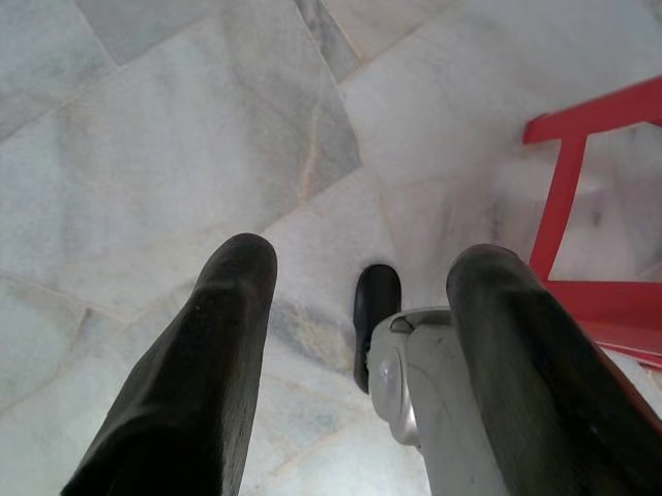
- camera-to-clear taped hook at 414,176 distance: no clear taped hook visible
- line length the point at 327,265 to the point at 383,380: 14.0 inches
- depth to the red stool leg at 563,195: 21.1 inches
